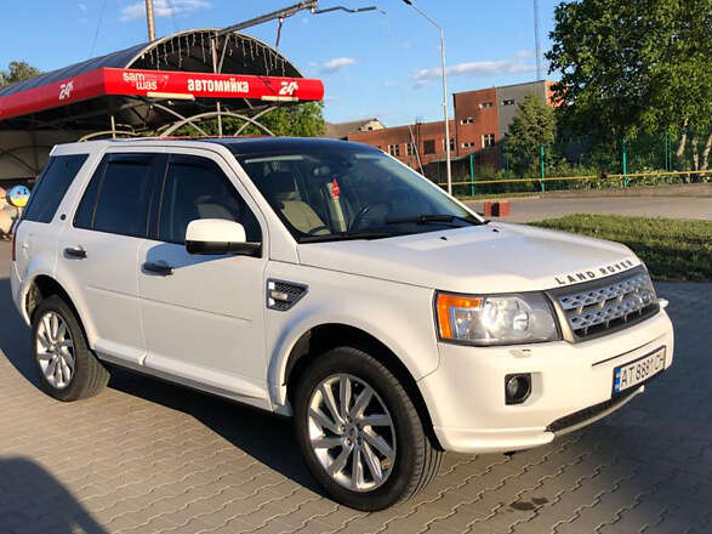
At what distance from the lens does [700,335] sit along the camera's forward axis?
24.2 feet

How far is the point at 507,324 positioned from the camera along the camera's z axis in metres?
3.58

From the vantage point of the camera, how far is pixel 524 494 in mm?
4197

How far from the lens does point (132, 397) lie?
20.1 feet

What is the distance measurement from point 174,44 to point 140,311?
1882 cm

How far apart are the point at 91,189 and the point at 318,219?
201 cm

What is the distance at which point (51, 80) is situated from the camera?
22.8 meters

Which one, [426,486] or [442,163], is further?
[442,163]

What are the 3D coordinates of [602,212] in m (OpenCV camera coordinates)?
(6.53, -1.43, 21.67)

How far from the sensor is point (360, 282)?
12.6ft

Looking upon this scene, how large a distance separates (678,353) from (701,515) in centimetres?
313

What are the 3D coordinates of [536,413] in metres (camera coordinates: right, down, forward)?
(0.80, 0.65, 3.58)

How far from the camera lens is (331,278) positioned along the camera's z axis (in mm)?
3930

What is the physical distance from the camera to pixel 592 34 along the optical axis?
3341 centimetres

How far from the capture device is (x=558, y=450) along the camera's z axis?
479cm

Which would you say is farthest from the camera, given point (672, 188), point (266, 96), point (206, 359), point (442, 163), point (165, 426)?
point (442, 163)

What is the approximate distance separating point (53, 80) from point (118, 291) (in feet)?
64.6

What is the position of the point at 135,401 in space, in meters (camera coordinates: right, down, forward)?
(-1.68, 1.02, 6.03)

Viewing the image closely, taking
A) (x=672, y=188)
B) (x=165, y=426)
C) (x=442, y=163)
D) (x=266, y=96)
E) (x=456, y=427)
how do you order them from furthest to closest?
(x=442, y=163) → (x=672, y=188) → (x=266, y=96) → (x=165, y=426) → (x=456, y=427)

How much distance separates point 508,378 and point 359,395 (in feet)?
2.51

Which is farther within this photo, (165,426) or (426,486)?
(165,426)

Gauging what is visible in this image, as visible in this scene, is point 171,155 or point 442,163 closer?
point 171,155

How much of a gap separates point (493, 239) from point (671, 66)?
29.8 metres
